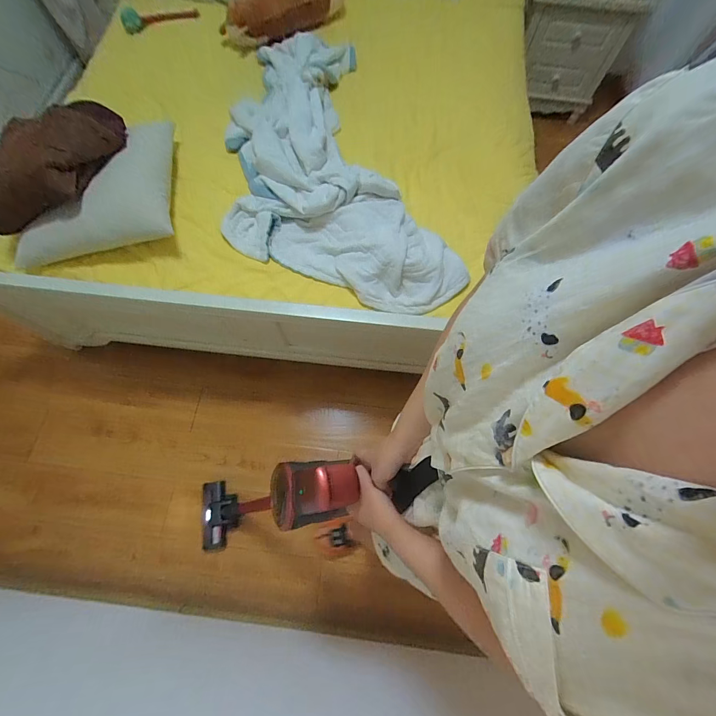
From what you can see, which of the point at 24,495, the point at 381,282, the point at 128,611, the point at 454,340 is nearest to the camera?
the point at 454,340

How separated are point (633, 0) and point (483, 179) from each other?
29.31 inches

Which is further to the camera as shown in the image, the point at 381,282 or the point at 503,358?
the point at 381,282

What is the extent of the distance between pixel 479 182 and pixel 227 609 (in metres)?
1.658

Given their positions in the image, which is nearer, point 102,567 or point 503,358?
point 503,358

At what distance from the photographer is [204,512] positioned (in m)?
1.252

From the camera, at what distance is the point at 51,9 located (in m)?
1.716

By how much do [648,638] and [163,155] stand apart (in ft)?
4.308

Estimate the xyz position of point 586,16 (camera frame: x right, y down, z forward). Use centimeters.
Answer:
(73.9, -110.4, 113.2)

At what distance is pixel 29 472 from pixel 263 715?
1139mm

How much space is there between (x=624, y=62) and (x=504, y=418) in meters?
1.861

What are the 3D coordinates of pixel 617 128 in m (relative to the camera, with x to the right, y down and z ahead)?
(0.162, -0.143, 0.218)

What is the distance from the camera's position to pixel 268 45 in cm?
112.0

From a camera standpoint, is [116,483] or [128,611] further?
[116,483]

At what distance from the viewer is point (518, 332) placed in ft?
0.790

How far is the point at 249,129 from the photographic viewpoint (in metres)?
1.078

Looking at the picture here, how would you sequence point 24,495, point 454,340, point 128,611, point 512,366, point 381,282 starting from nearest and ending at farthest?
1. point 512,366
2. point 454,340
3. point 381,282
4. point 128,611
5. point 24,495

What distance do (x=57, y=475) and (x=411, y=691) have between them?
1.367m

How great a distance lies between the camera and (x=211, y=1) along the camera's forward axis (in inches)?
46.94

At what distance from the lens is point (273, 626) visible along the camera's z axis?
1.154m

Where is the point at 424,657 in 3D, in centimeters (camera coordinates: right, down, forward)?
(20.7, 93.0, 108.8)

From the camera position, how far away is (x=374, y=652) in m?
1.073

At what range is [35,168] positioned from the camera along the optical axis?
83.6 cm
